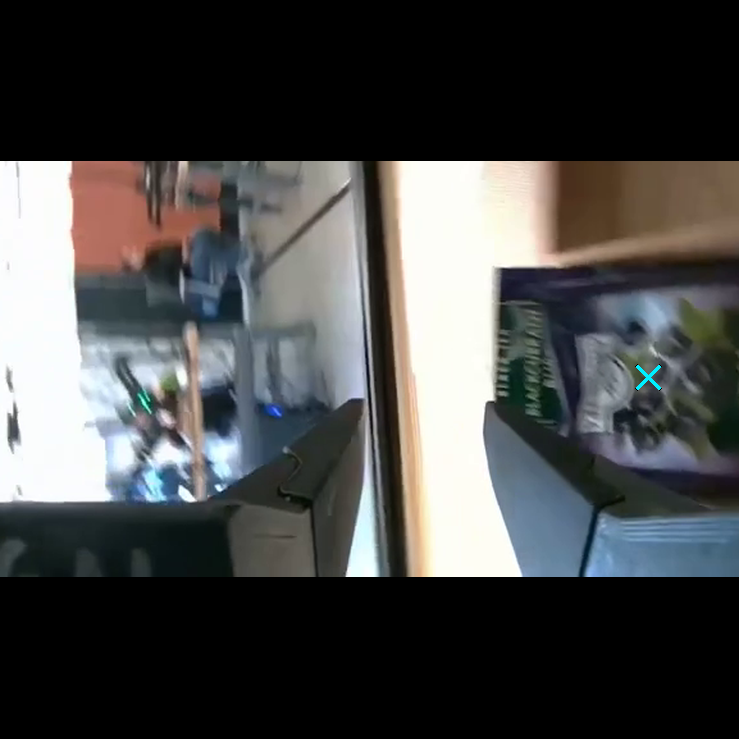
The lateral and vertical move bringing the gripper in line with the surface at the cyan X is 6.2cm to the right and 0.8cm up.
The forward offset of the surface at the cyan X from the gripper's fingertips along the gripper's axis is 1.1cm.
